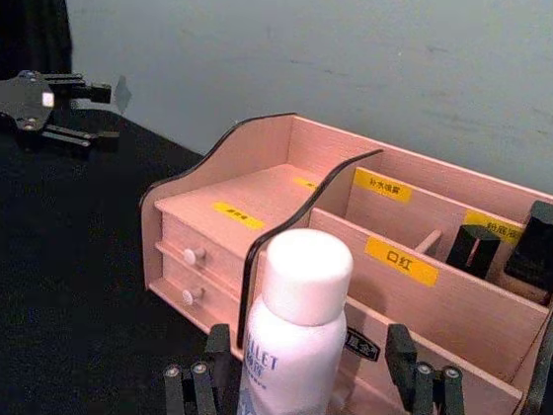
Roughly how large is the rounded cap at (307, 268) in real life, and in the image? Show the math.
Real size ≈ 4.0 cm
Endpoints: (302, 325), (312, 229)
Size in pixels = sqrt((312 - 302)^2 + (325 - 229)^2) = 97 px
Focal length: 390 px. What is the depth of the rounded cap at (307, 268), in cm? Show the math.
Depth = focal length * real size / size in pixels = 390 * 4.0 / 97 = 16.1 cm
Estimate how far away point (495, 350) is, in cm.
23.2
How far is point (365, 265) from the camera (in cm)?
27.0
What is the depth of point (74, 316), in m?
0.30
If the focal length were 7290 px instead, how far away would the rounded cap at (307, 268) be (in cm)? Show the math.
Depth = focal length * real size / size in pixels = 7290 * 4.0 / 97 = 300.6 cm
